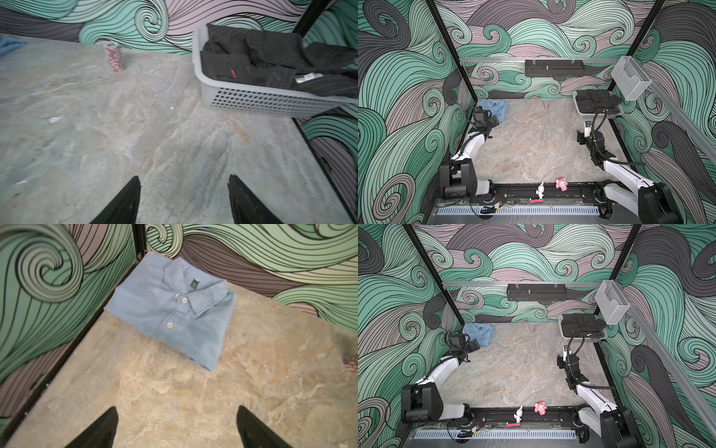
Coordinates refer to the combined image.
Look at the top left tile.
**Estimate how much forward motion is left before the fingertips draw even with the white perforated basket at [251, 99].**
About 17.8 centimeters

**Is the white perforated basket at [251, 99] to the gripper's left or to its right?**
Right

